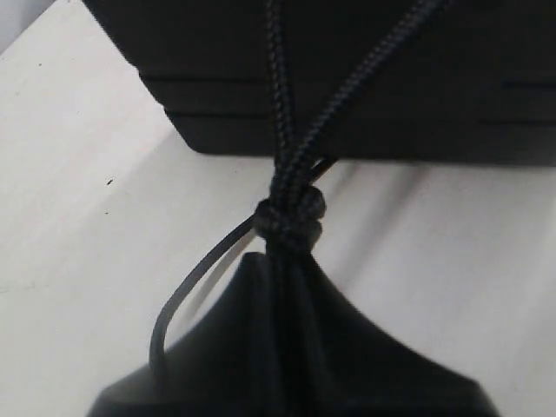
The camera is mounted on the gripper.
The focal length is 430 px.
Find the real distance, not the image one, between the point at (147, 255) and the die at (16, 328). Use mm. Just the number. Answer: not in frame
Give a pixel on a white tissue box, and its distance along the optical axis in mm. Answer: not found
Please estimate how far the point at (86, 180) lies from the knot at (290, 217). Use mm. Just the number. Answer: 251
